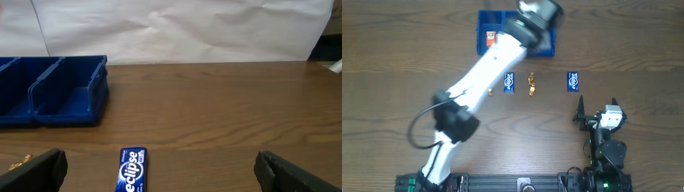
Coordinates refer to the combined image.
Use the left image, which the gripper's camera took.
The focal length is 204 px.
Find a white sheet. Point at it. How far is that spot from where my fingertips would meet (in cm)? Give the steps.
Where the fingertips would meet: pixel (163, 150), depth ≈ 9.9 cm
White sheet: pixel (182, 18), depth ≈ 54.5 cm
Ahead = object depth − fingertip depth = 54.5 − 9.9 = 44.6 cm
Right of the fingertips ≈ 5.2 cm
Down from the fingertips ≈ -22.0 cm
Distance = √(ahead² + right² + down²) = √(44.6² + 5.2² + (-22.0)²) = 50.0 cm
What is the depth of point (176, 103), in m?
0.438
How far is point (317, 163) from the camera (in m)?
0.303
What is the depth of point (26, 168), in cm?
7.2
